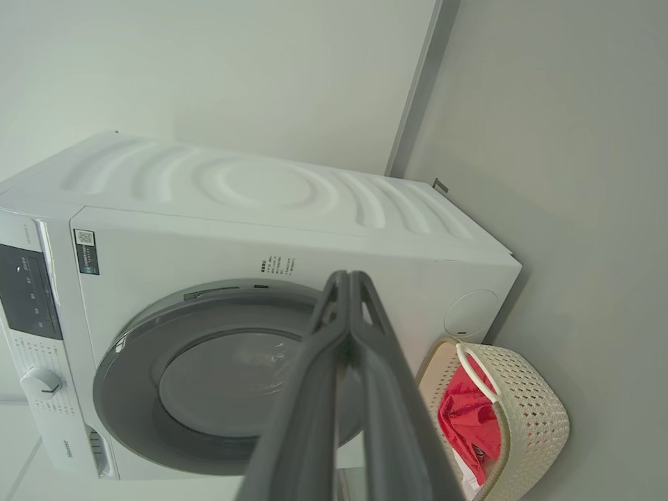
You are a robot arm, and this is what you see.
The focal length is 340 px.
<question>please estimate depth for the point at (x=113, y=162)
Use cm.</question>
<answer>Estimated at 64.2 centimeters.</answer>
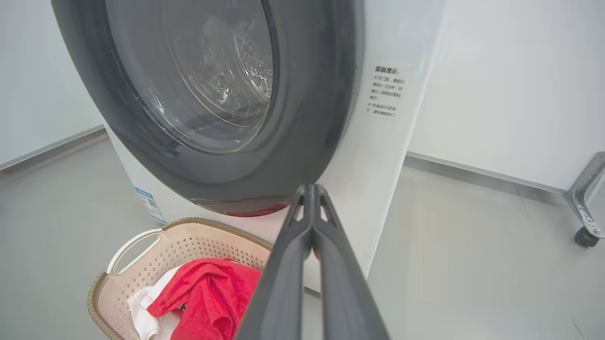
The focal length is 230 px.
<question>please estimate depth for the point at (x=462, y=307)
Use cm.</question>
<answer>Estimated at 50.4 centimeters.</answer>
